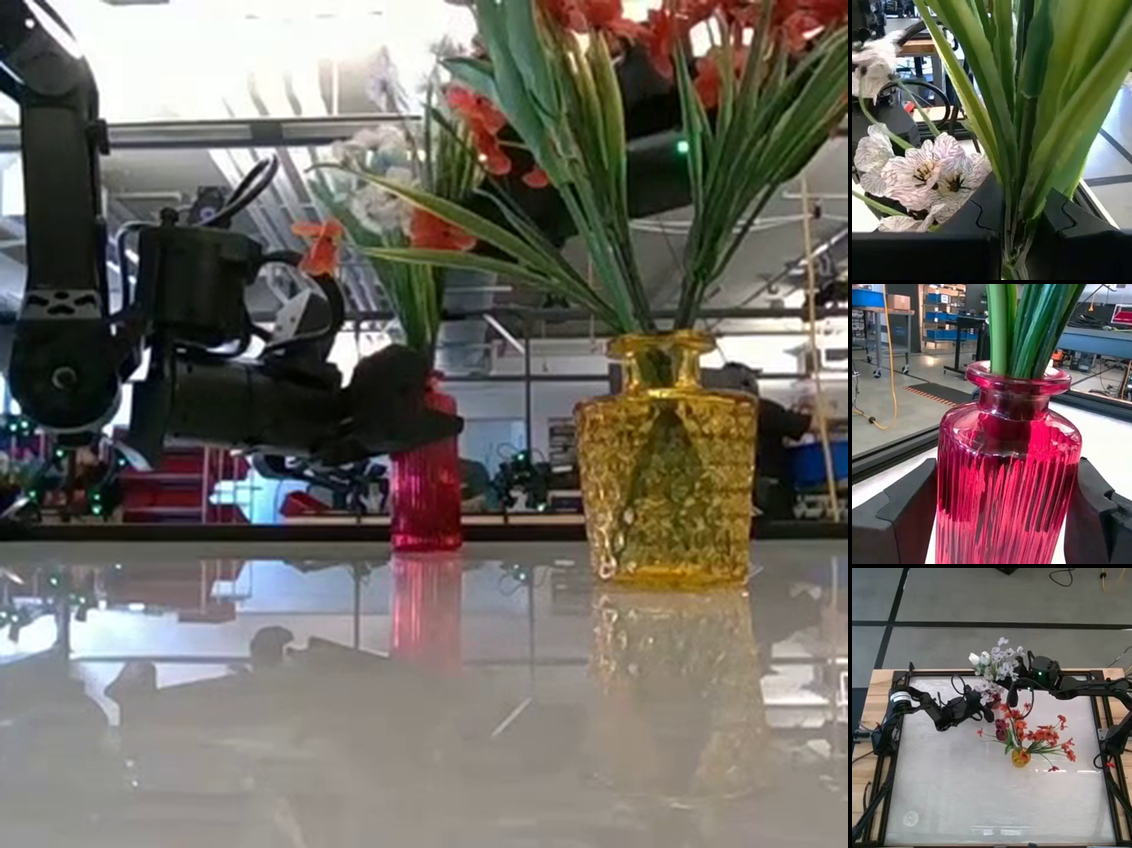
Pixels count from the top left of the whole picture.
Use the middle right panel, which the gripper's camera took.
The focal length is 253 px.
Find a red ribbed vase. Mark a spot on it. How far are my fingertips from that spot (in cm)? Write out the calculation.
Where the fingertips would meet: at (990, 470), depth: about 11.0 cm
Red ribbed vase: at (1005, 471), depth: about 8.3 cm
Forward = object depth - fingertip depth = 8.3 - 11.0 = -2.7 cm
Right of the fingertips: about 0.3 cm
Down from the fingertips: about -0.4 cm
Straight-line distance = sqrt(forward^2 + right^2 + down^2) = sqrt((-2.7)^2 + 0.3^2 + (-0.4)^2) = 2.7 cm
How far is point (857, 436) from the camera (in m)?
2.047
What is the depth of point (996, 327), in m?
0.081
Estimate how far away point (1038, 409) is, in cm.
8.8
